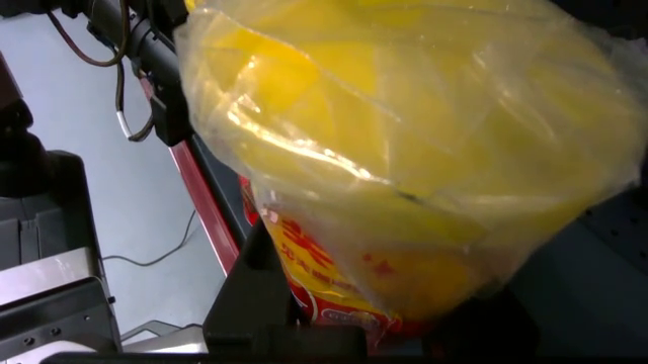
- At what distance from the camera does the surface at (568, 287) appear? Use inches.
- 11.7 in.
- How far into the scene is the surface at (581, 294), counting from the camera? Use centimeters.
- 29.3 cm.
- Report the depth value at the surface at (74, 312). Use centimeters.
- 43.2 cm.
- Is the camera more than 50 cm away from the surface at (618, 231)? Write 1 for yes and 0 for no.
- 0
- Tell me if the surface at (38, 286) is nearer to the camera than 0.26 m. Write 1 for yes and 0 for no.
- 0
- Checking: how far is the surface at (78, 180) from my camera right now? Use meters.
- 0.530 m.
